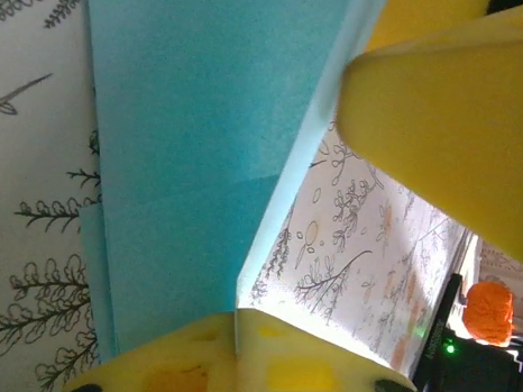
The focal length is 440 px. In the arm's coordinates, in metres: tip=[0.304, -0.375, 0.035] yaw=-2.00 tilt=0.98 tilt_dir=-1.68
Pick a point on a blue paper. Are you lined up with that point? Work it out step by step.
Blue paper: pixel (191, 103)
Spot straight below the gripper: (178, 310)
Error right in the picture ≈ -0.008 m (measured parallel to the ground, though from here the point appears right of the landing spot)
Error up in the picture ≈ 0.049 m
Picture right, in the arm's axes = (cos(yaw), sin(yaw)) = (cos(-2.00), sin(-2.00)) = (-0.416, -0.909)
Picture up, in the arm's axes = (-sin(yaw), cos(yaw)) = (0.909, -0.416)
Move = error right × picture right + error up × picture up = -0.008 × (-0.416, -0.909) + 0.049 × (0.909, -0.416) = (0.048, -0.013) m
New position = tip + move = (0.304, -0.375) + (0.048, -0.013) = (0.352, -0.388) m
Distance to move = √(0.048² + (-0.013)²) = 0.050 m
Lined up (within 0.02 m)? 0.050 ≥ 0.02, so no
